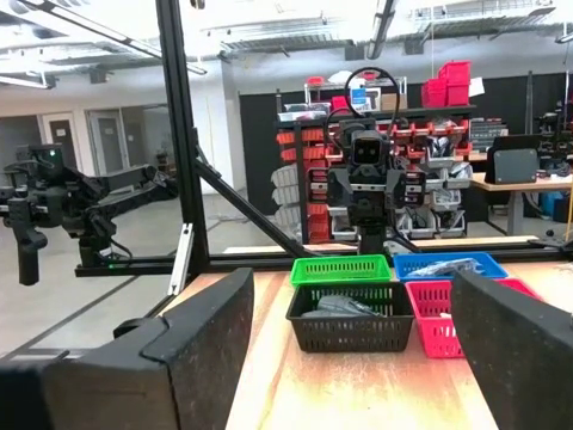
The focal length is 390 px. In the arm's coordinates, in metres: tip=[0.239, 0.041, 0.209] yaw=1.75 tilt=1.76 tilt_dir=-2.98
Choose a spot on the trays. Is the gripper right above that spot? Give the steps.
Trays: pixel (353, 335)
Going straight down, the gripper lands: below the image
Offset right in the image: about 0.023 m
Offset up in the image: about 0.313 m
Image right, in the arm's axes = (cos(yaw), sin(yaw)) = (cos(1.75), sin(1.75)) = (-0.178, 0.984)
Image up, in the arm's axes = (-sin(yaw), cos(yaw)) = (-0.984, -0.178)
Move = offset right * image right + offset up * image up = 0.023 * (-0.178, 0.984) + 0.313 * (-0.984, -0.178) = (-0.312, -0.033) m
New position = tip + move = (0.239, 0.041) + (-0.312, -0.033) = (-0.073, 0.008) m
Distance to move = sqrt((-0.312)^2 + (-0.033)^2) = 0.314 m
Lined up (within 0.02 m)? 0.314 >= 0.02, so no
